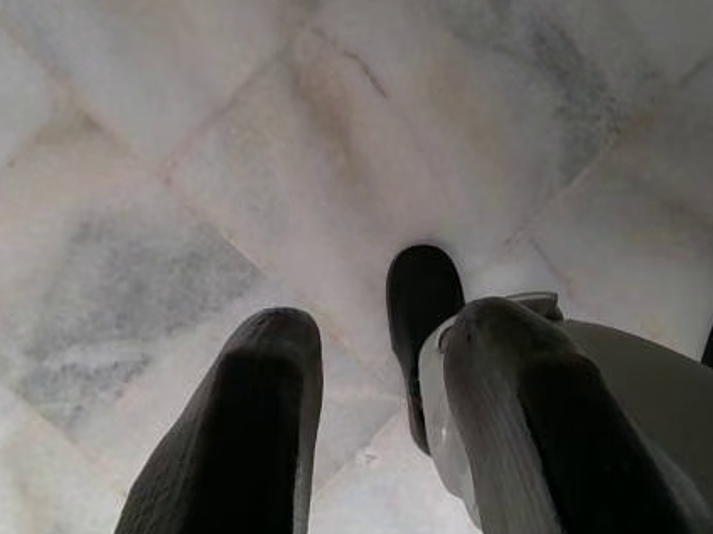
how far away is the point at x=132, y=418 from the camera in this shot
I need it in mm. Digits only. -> 654
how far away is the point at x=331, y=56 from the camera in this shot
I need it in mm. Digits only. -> 652
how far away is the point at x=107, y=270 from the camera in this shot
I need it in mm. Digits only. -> 653
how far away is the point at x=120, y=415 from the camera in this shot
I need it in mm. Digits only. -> 654
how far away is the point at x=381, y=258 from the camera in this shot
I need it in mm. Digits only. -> 652
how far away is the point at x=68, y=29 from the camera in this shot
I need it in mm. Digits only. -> 654
